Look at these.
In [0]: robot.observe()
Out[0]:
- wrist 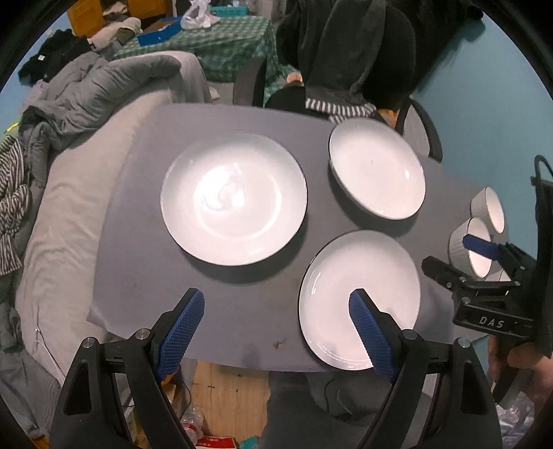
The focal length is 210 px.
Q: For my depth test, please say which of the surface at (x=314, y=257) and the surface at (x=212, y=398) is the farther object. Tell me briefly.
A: My answer is the surface at (x=212, y=398).
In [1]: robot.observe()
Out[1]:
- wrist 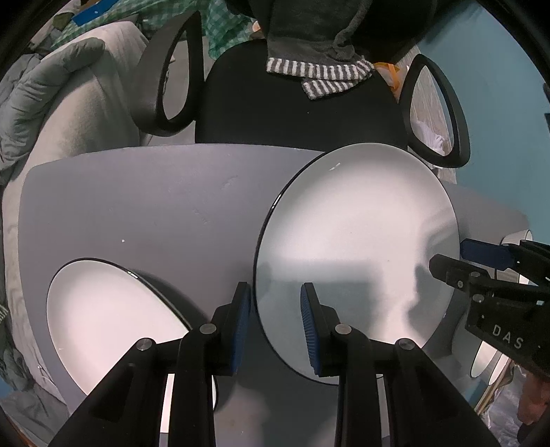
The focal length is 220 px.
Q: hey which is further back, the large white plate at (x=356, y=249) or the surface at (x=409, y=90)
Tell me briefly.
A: The surface at (x=409, y=90), it's more distant.
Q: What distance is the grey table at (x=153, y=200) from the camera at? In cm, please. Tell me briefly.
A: Somewhere near 14 cm.
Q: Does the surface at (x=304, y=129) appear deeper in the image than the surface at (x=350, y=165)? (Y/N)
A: Y
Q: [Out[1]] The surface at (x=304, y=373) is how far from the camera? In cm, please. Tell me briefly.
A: 11 cm, roughly.
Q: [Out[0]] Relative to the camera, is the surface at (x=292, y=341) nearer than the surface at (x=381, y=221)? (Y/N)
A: Y
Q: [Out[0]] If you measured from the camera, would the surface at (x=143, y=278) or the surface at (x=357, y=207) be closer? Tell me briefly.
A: The surface at (x=143, y=278), I think.
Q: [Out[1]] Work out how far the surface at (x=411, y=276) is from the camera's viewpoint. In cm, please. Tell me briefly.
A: About 15 cm.
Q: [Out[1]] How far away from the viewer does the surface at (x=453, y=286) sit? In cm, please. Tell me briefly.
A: Its depth is about 10 cm.
